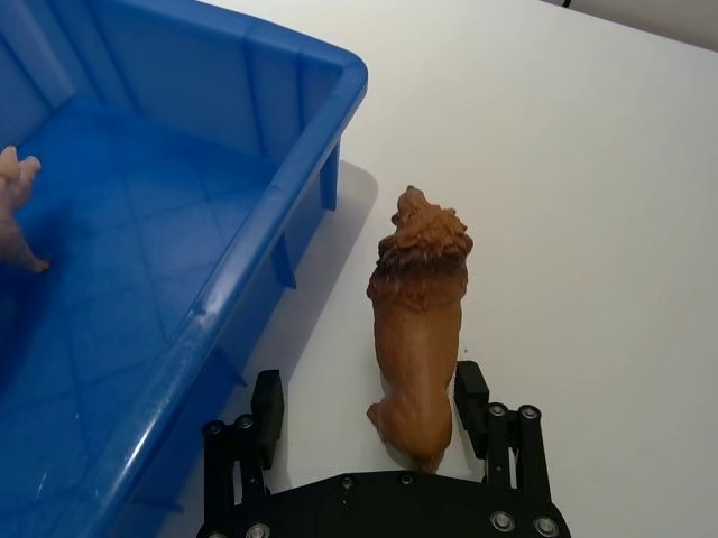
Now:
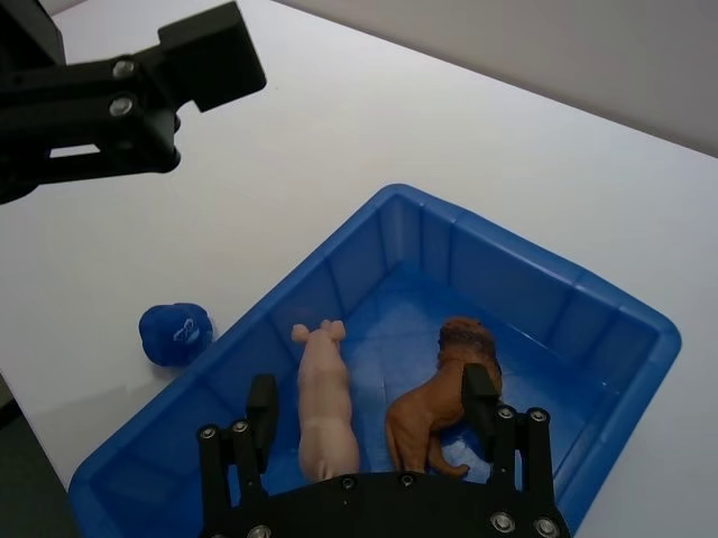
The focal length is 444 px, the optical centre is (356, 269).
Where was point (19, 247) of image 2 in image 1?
out of view
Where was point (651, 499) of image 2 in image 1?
hidden
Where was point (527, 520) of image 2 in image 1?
on the gripper
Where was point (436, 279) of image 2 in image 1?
[123, 107]
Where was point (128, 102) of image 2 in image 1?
moved
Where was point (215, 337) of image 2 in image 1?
out of view
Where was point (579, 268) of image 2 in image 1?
[251, 17]
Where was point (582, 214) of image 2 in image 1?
[302, 27]
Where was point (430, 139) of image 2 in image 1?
out of view
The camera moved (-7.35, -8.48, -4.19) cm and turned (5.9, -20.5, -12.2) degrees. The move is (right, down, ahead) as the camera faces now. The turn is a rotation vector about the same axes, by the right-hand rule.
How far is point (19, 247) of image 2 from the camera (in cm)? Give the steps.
Match in image 1: out of view, so can't triangulate
Depth ≈ 41.0 cm
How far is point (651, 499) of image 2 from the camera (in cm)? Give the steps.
Match in image 1: hidden, so can't triangulate
Depth ≈ 23.6 cm
